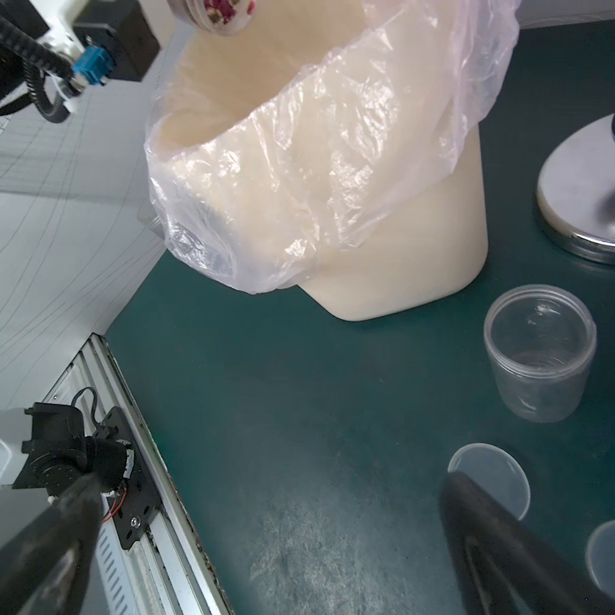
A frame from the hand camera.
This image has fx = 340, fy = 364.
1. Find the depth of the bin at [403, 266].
29.6 cm
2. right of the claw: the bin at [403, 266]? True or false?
true
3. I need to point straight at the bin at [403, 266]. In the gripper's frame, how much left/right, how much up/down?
right: 11.3 cm, down: 2.1 cm
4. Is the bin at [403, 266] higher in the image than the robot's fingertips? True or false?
true
